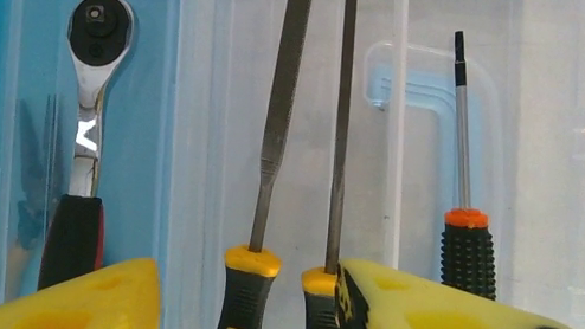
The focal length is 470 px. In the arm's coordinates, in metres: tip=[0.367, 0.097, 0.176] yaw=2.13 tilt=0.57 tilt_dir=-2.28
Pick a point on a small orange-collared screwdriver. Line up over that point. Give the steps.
Small orange-collared screwdriver: at (464, 178)
Where the gripper would land: (304, 197)
Error right in the image ≈ 0.081 m
Error up in the image ≈ 0.011 m
Image right, in the arm's axes = (cos(yaw), sin(yaw)) = (cos(2.13), sin(2.13)) = (-0.531, 0.848)
Image up, in the arm's axes = (-sin(yaw), cos(yaw)) = (-0.848, -0.531)
Move = error right × image right + error up × image up = 0.081 × (-0.531, 0.848) + 0.011 × (-0.848, -0.531) = (-0.052, 0.063) m
New position = tip + move = (0.367, 0.097) + (-0.052, 0.063) = (0.315, 0.160) m
Length of the move = √((-0.052)² + 0.063²) = 0.082 m
Lined up to begin with (within 0.02 m)? 0.082 ≥ 0.02, so no
